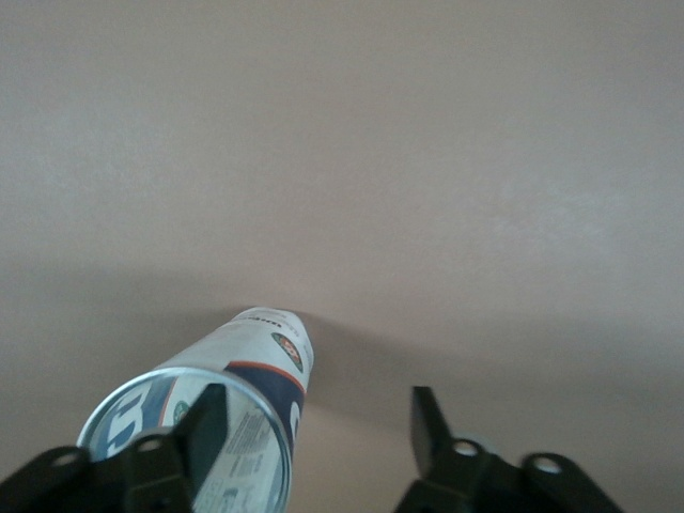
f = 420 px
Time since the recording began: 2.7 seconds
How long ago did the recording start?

2.7 seconds ago

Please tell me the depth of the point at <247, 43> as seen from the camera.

Estimated at 34.3 cm.

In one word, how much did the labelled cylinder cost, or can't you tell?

Unknown

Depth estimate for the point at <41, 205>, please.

Depth: 34.6 cm.

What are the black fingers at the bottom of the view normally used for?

They are normally used to grasp and hold objects.

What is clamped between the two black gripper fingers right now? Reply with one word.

Nothing

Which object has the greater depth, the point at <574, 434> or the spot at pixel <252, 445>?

Farther: the point at <574, 434>

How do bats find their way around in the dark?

Many bats make high-pitched calls and listen for the echoes.

